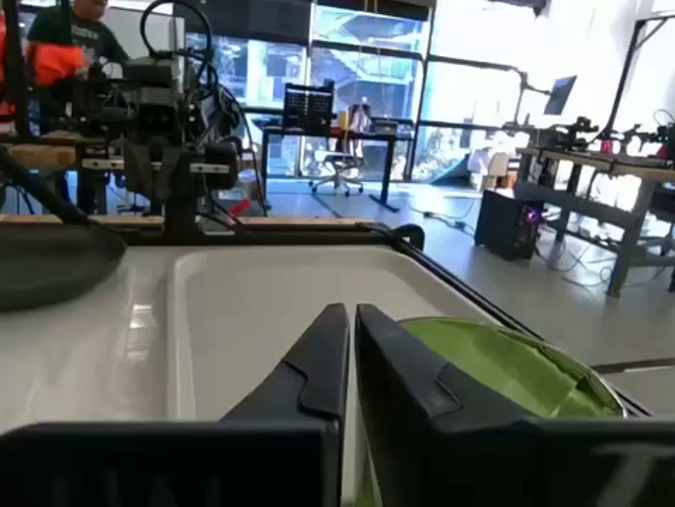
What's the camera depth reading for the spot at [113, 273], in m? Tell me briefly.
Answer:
About 0.61m from the camera.
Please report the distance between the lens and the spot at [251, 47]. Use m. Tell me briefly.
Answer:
Roughly 4.77m from the viewpoint.
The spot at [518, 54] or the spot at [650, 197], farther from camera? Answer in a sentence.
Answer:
I'd go with the spot at [518, 54].
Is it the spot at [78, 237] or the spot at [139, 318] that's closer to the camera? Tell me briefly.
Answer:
Should be the spot at [139, 318].
